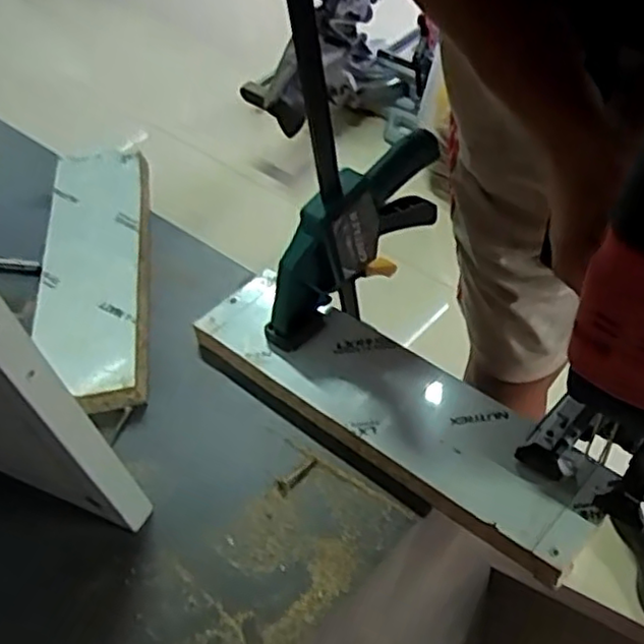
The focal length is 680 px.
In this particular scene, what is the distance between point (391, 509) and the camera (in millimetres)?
391

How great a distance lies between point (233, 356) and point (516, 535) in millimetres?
226

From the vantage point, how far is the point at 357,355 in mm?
459

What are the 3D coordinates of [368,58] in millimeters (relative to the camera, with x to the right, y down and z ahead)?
(151, -753, 2135)

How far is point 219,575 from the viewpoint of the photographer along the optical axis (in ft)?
1.255

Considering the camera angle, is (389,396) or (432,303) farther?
(432,303)

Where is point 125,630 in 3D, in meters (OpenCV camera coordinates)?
(-0.106, 0.169, 0.369)

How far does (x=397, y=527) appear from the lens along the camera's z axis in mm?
381

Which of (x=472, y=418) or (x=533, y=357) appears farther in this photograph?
(x=533, y=357)

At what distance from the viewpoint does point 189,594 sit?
376 millimetres

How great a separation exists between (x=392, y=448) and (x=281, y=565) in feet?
0.307

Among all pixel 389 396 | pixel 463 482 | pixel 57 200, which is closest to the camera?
pixel 463 482

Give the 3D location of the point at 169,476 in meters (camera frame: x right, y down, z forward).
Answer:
(-0.095, 0.099, 0.439)

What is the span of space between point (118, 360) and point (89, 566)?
13.5cm

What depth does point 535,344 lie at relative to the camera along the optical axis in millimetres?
708

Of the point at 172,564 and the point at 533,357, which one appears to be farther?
the point at 533,357

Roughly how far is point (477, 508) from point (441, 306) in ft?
2.999

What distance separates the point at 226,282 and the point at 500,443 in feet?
0.845

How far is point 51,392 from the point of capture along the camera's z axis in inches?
12.99

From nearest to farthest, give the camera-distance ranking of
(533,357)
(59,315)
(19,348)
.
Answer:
1. (19,348)
2. (59,315)
3. (533,357)

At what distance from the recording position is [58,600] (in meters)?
0.388

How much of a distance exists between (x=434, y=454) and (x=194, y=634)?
6.55 inches

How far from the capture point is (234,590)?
0.374 meters
